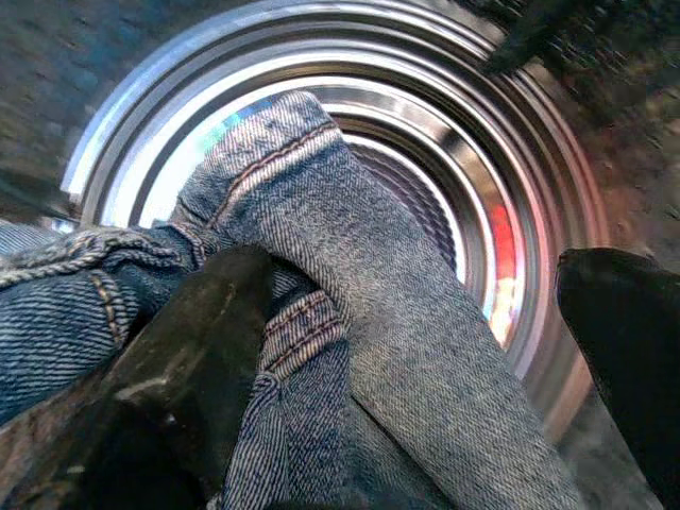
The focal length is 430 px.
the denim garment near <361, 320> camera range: 102 mm
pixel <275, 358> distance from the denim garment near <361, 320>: 22 mm
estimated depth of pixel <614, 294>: 77 mm
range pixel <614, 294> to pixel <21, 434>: 103 mm
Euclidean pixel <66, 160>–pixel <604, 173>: 547 mm
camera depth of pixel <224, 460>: 68 mm
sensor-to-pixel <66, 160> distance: 402 mm
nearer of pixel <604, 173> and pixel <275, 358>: Pixel <275, 358>
